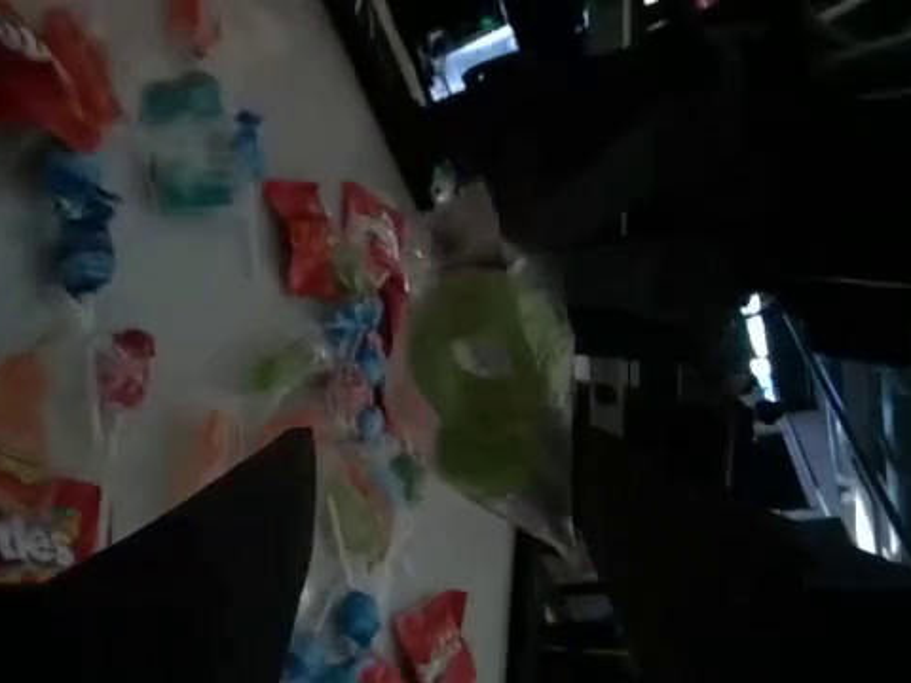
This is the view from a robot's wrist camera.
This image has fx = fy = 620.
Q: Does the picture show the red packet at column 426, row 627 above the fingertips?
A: No.
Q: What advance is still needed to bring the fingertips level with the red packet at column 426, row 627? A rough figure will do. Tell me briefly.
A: 209 mm in the pointing direction.
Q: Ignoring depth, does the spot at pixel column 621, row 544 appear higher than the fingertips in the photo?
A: No.
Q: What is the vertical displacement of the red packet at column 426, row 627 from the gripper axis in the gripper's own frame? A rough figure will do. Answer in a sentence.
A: The red packet at column 426, row 627 is 251 mm down.
